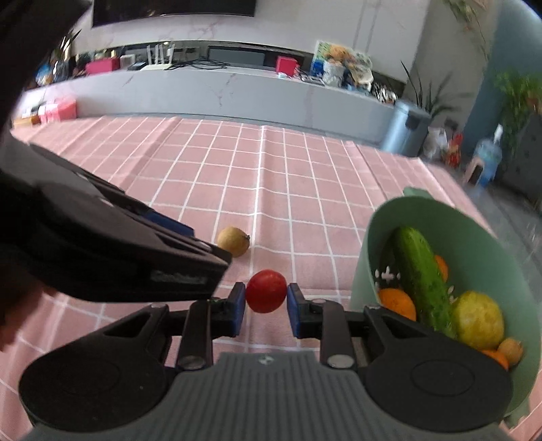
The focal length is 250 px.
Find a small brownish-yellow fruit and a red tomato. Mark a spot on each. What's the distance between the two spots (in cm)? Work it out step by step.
Small brownish-yellow fruit: pixel (232, 239), depth ≈ 20.7 cm
Red tomato: pixel (266, 288), depth ≈ 12.7 cm
Difference in the image plane ≈ 3.6 cm
Depth difference = 20.7 - 12.7 = 8.0 cm
Distance = √(difference in the image plane² + depth difference²) = √(3.6² + 8.0²) = 8.8 cm
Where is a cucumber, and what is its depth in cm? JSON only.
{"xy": [422, 282], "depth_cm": 16.2}
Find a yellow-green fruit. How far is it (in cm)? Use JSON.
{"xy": [477, 316], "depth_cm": 14.0}
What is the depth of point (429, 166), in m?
0.462
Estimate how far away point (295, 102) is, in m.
1.418
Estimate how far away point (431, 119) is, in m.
1.117
